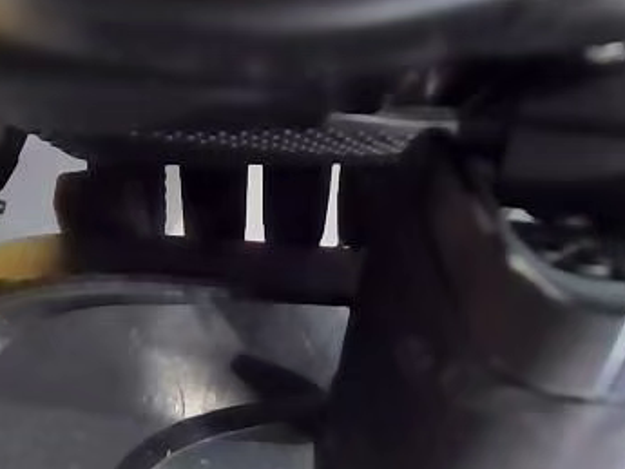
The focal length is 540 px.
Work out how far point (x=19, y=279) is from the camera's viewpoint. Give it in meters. 0.078 m
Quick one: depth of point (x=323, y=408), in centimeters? 9.4 cm
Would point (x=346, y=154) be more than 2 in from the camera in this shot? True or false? true
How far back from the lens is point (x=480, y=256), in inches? 2.0 in
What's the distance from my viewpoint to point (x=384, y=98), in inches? 2.4 in
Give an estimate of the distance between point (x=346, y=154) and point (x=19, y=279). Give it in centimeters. 5.3 cm
